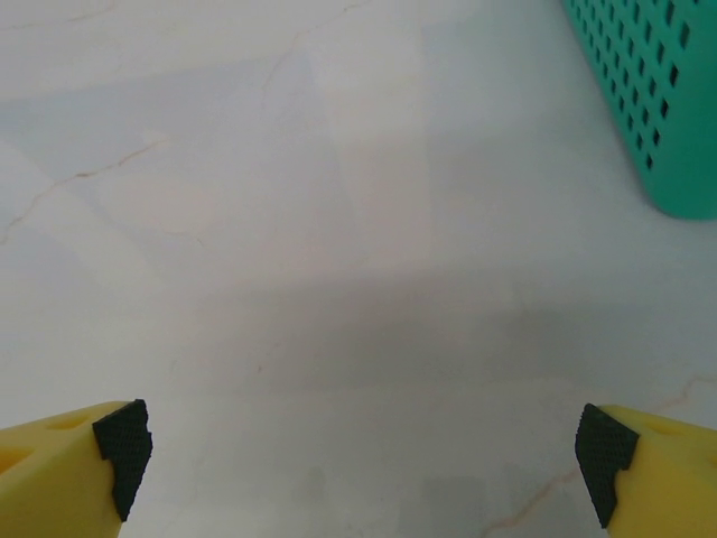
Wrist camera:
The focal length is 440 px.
### Measure the straight-line distance from the spot at pixel (553, 281) to the spot at pixel (308, 443).
A. 5.9 centimetres B. 10.9 centimetres
B. 10.9 centimetres

### What is the direct line distance between the spot at pixel (19, 54) and the spot at pixel (608, 281)?
A. 40.6 centimetres B. 144.0 centimetres C. 21.5 centimetres D. 76.4 centimetres
A. 40.6 centimetres

### Which object, the spot at pixel (608, 281) or the spot at pixel (666, 401), has more distance to the camera?
A. the spot at pixel (608, 281) B. the spot at pixel (666, 401)
A. the spot at pixel (608, 281)

### How much more distant from the viewpoint is the spot at pixel (19, 54) than the spot at pixel (553, 281)?
A. 7.2 centimetres B. 14.9 centimetres
B. 14.9 centimetres

### How far is the spot at pixel (308, 443) from where the picture was taken?
A. 128.6 centimetres B. 31.3 centimetres C. 63.4 centimetres D. 15.4 centimetres
D. 15.4 centimetres

### Tell me how far into the scene the spot at pixel (254, 372) sits, measured from the camera.
A. 36.2 centimetres B. 17.1 centimetres
B. 17.1 centimetres

